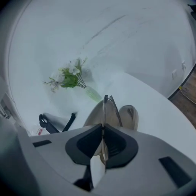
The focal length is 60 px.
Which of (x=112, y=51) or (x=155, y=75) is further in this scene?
(x=155, y=75)

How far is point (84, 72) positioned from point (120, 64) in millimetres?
250

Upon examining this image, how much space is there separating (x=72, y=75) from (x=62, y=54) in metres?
0.209

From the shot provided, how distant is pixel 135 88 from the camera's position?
0.684 ft

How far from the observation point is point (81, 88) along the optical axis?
0.450 metres

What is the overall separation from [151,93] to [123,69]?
280 millimetres

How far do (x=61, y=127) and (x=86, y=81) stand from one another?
89.1 centimetres

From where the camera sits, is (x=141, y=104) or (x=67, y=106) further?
(x=67, y=106)

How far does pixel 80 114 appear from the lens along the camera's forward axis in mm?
508

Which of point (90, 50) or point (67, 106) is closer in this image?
point (90, 50)

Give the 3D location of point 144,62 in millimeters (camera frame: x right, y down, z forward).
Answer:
(332, -264, 302)

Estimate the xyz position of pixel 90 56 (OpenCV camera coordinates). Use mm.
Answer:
(-52, -262, 315)

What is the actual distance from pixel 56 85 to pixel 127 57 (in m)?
0.455

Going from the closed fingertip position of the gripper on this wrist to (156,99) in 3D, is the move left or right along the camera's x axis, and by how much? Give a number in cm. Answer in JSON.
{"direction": "right", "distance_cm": 16.7}

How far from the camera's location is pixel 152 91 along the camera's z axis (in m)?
0.141

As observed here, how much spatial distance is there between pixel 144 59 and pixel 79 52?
45.5 cm

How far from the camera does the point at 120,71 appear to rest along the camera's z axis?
0.365 meters

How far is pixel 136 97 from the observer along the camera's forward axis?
18.8cm

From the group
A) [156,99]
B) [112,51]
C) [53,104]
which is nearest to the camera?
[156,99]

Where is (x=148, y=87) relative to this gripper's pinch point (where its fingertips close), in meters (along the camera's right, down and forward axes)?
(0.176, -0.089, 0.052)

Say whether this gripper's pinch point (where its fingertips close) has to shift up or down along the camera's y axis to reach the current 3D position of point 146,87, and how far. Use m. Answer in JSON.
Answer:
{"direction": "up", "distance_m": 0.090}

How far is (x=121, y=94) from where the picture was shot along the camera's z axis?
0.262 meters

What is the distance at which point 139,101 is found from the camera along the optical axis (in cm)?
16.9

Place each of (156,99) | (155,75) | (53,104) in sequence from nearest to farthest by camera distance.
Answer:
(156,99) < (155,75) < (53,104)

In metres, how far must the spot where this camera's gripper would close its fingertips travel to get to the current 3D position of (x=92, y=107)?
0.313

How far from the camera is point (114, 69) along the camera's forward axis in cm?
36.0

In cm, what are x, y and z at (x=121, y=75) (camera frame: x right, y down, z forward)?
(15.9, -15.7, 36.5)
